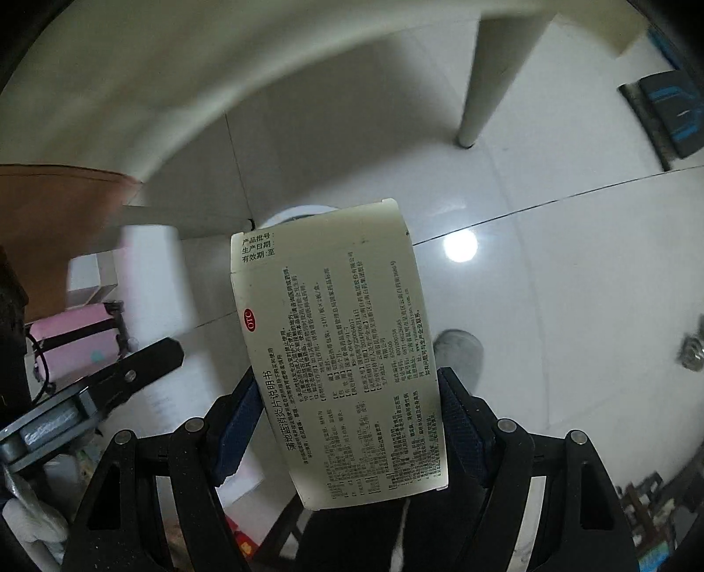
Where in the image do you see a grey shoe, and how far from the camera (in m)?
[457, 347], 0.521 m

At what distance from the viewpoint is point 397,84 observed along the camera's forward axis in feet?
1.57

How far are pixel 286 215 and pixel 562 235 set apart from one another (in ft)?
1.86

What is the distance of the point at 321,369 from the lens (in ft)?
0.31

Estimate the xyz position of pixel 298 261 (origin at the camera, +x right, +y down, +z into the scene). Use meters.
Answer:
(-0.018, -0.013, 0.094)

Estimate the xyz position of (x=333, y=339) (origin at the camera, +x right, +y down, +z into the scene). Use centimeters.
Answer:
(-0.6, 1.4, 9.4)

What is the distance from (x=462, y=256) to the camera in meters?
0.52

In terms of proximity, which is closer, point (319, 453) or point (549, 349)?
point (319, 453)

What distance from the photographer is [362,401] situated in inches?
3.73

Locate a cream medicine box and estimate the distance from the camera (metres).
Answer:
(344,352), 0.094 metres

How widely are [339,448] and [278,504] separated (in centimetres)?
103.9

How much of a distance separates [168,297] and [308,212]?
693 mm

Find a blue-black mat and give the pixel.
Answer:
(668,119)

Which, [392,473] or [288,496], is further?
[288,496]

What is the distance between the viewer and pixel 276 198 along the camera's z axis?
1.961ft

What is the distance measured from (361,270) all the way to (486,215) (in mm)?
515

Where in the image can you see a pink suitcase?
(79, 339)

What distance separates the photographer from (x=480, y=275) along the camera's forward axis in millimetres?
518

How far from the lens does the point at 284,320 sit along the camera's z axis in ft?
0.31

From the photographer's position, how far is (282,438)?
0.313ft

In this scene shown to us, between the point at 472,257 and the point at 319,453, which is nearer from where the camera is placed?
the point at 319,453
